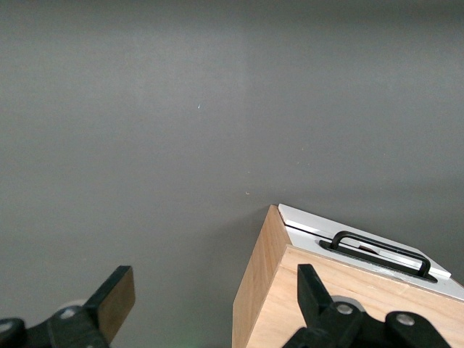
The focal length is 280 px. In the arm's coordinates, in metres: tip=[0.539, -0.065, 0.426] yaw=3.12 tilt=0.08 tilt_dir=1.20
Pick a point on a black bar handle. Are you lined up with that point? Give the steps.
Black bar handle: pixel (342, 235)
Spot straight below the gripper: (235, 173)
Gap right in the image ~ 0.173 m
Gap up in the image ~ -0.078 m
Image right, in the arm's axes = (cos(yaw), sin(yaw)) = (cos(3.12), sin(3.12)) = (-1.000, 0.022)
Image up, in the arm's axes = (-sin(yaw), cos(yaw)) = (-0.022, -1.000)
Move = gap right * image right + gap up * image up = 0.173 * (-1.000, 0.022) + (-0.078) * (-0.022, -1.000) = (-0.171, 0.082) m
Goal = tip + move = (0.539, -0.065) + (-0.171, 0.082) = (0.368, 0.017) m
Distance to move = sqrt((-0.171)**2 + 0.082**2) = 0.190 m
Lined up (within 0.02 m)? 0.190 >= 0.02, so no
